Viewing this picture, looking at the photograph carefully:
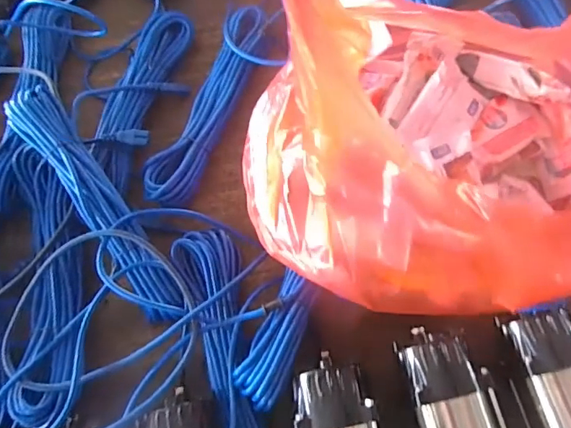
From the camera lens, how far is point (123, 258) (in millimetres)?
588

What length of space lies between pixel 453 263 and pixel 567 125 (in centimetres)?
24.2

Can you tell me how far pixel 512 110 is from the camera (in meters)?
0.553

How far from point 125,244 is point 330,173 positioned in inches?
11.87

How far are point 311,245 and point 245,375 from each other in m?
0.171

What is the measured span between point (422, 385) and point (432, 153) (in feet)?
0.799

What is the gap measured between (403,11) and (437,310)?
325mm

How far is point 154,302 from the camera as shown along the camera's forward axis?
1.924 ft

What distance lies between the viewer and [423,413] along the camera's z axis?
0.490 m

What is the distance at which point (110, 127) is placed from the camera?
0.670m

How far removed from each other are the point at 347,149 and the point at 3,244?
0.492 m

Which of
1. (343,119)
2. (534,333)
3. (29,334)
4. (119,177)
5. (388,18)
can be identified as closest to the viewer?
(343,119)

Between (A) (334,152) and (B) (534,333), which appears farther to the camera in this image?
(B) (534,333)

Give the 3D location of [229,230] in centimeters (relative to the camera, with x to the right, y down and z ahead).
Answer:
(-7.3, 2.0, 62.5)

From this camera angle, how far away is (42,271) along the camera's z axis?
1.924ft

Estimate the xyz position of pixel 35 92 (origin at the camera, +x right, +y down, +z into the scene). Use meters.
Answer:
(-0.326, -0.162, 0.620)

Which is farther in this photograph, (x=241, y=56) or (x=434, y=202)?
(x=241, y=56)

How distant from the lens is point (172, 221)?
60.4 centimetres

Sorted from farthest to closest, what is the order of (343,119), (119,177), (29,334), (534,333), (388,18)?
(119,177), (29,334), (534,333), (388,18), (343,119)

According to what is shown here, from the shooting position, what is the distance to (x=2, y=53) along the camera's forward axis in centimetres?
72.9

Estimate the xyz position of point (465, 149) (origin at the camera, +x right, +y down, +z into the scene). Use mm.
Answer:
(199, -71, 491)

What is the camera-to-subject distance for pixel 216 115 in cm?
66.7
